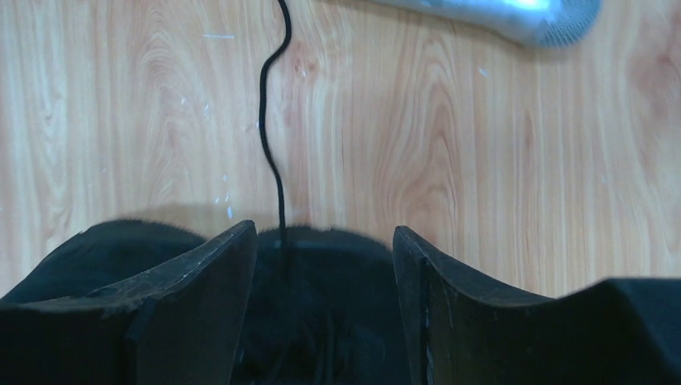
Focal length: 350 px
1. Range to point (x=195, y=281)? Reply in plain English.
Seen from the camera, point (x=195, y=281) lies at a depth of 8.8 cm.
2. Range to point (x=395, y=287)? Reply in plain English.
Seen from the camera, point (x=395, y=287) lies at a depth of 21.3 cm.
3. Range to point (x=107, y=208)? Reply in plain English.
Seen from the camera, point (x=107, y=208) lies at a depth of 25.9 cm.
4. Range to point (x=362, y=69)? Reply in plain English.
Seen from the camera, point (x=362, y=69) lies at a depth of 25.8 cm.
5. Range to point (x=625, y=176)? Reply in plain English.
Seen from the camera, point (x=625, y=176) lies at a depth of 26.5 cm.
